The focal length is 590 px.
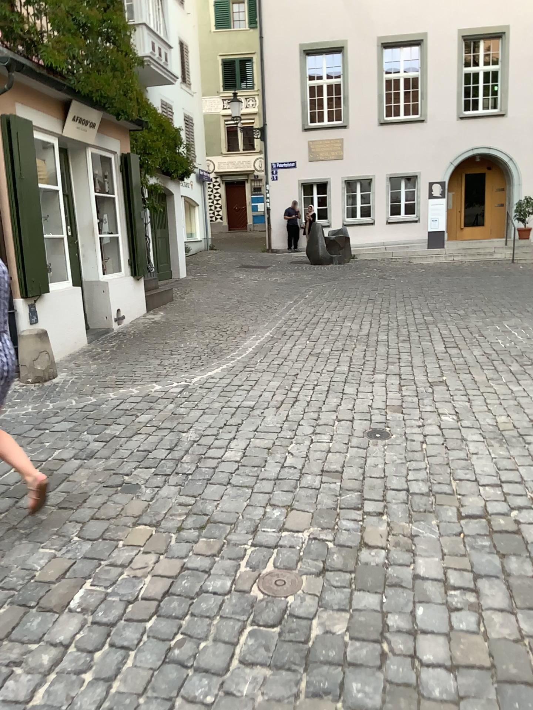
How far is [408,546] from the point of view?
2.73 meters

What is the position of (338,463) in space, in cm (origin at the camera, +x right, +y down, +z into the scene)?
(44, 68, 364)

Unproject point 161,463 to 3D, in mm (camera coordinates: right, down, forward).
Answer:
(-669, 693, 3723)

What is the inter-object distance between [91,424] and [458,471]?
260cm

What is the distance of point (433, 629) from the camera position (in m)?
2.19

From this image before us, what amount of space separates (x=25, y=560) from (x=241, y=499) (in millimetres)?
1109

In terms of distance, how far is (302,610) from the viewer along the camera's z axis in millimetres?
2326

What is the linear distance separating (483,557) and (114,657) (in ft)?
5.24

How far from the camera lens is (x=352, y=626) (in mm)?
2217

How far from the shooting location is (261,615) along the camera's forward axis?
2.30 metres

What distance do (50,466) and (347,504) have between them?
73.9 inches

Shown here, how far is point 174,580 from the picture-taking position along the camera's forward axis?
8.34ft

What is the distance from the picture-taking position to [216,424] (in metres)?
4.34

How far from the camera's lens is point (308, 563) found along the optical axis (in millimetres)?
2639

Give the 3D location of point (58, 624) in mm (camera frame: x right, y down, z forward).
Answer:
(-804, 1043, 2279)

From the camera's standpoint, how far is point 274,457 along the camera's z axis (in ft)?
12.3

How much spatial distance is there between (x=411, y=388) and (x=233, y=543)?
8.58 feet
